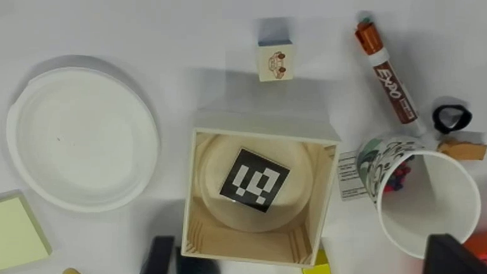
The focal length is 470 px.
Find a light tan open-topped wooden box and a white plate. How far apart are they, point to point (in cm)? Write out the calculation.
Light tan open-topped wooden box: pixel (283, 244), depth ~ 49.2 cm
White plate: pixel (80, 125), depth ~ 46.8 cm
Gap in the image plane ~ 24.1 cm
Depth gap = 49.2 - 46.8 = 2.4 cm
Straight-line distance = sqrt(gap in the image plane**2 + depth gap**2) = sqrt(24.1**2 + 2.4**2) = 24.2 cm
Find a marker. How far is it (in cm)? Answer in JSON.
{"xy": [368, 36], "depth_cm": 40.8}
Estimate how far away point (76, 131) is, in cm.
47.1
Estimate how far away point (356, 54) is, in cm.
43.0
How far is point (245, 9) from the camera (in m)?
0.418
